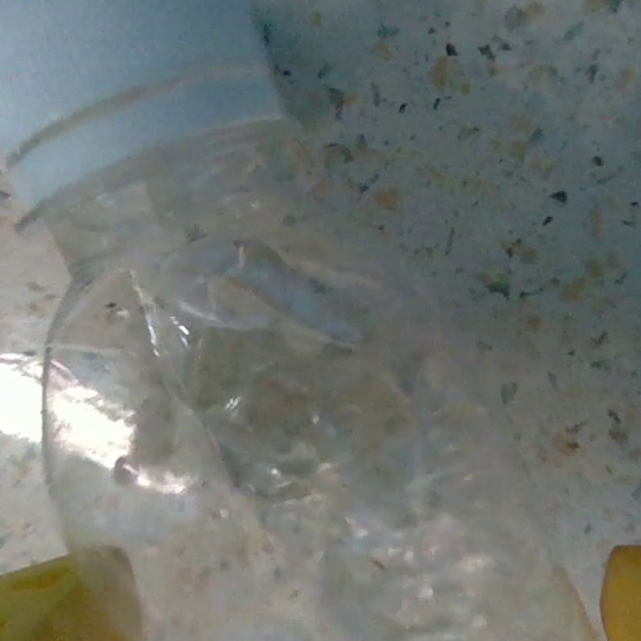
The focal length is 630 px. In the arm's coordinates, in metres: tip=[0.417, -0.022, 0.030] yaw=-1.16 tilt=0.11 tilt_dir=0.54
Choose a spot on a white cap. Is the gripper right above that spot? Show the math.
White cap: at (103, 58)
Going straight down, the gripper lands at: (367, 509)
Gap right in the picture ≈ -0.031 m
Gap up in the picture ≈ 0.071 m
Picture right, in the arm's axes = (cos(yaw), sin(yaw)) = (cos(-1.16), sin(-1.16)) = (0.399, -0.917)
Picture up, in the arm's axes = (-sin(yaw), cos(yaw)) = (0.917, 0.399)
Move = gap right × picture right + gap up × picture up = -0.031 × (0.399, -0.917) + 0.071 × (0.917, 0.399) = (0.053, 0.057) m
Goal = tip + move = (0.417, -0.022) + (0.053, 0.057) = (0.470, 0.035) m
Distance to move = √(0.053² + 0.057²) = 0.078 m
Lined up (within 0.02 m)? 0.078 ≥ 0.02, so no
